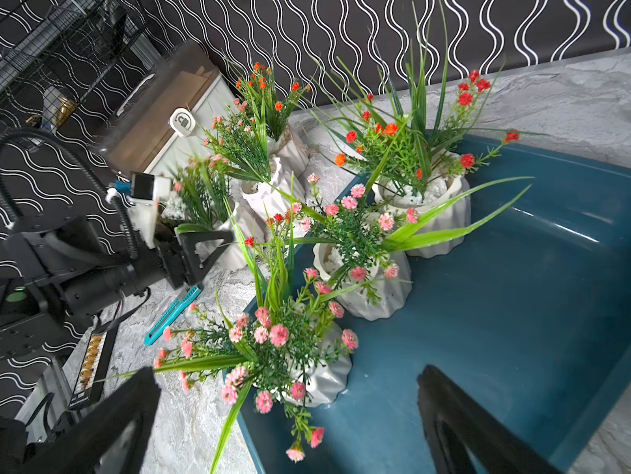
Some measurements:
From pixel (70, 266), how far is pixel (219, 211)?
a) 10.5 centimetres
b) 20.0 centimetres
b
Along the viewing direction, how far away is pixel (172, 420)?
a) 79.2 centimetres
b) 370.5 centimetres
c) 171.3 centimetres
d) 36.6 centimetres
d
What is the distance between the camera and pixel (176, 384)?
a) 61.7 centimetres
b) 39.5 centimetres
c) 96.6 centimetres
b
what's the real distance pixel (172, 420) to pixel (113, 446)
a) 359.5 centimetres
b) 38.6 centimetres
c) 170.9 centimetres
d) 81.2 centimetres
b
